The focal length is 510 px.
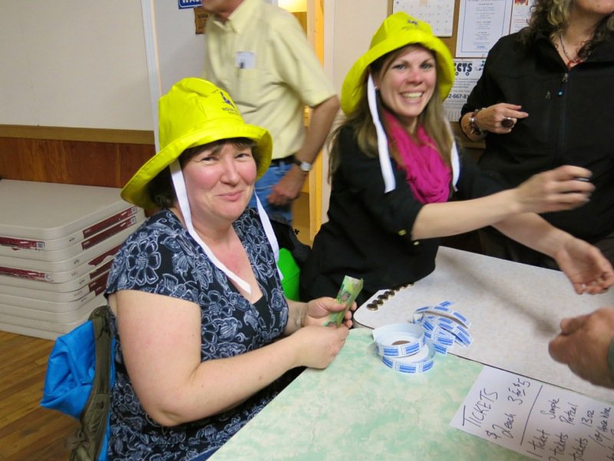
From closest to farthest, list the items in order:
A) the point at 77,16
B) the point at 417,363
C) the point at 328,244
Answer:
1. the point at 417,363
2. the point at 328,244
3. the point at 77,16

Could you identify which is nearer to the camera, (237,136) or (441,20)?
(237,136)

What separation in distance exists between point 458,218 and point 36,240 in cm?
209

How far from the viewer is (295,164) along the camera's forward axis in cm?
189

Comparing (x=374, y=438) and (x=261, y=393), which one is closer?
(x=374, y=438)

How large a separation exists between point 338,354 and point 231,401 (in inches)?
9.7

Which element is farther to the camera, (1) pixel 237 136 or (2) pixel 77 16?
(2) pixel 77 16

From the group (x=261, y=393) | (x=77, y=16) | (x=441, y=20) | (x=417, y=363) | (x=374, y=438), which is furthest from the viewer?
(x=77, y=16)

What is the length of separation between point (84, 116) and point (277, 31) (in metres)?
1.71

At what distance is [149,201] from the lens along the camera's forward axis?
1186mm

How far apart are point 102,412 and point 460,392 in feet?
2.36

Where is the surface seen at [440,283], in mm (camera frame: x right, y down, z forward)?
(374, 147, 1413)

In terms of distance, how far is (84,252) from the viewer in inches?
102

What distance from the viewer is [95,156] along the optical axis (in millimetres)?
3115

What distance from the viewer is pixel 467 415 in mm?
896

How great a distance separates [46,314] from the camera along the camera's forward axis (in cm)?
257

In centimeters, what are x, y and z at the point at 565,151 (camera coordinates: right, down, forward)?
(87, -26, 170)

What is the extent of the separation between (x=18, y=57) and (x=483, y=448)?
3.28 m

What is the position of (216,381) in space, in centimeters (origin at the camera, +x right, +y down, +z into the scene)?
(-17, 28, 95)

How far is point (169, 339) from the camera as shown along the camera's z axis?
91 centimetres

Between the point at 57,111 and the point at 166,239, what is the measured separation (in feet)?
8.15

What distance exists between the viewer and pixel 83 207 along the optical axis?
8.95 ft

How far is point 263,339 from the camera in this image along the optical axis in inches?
46.5
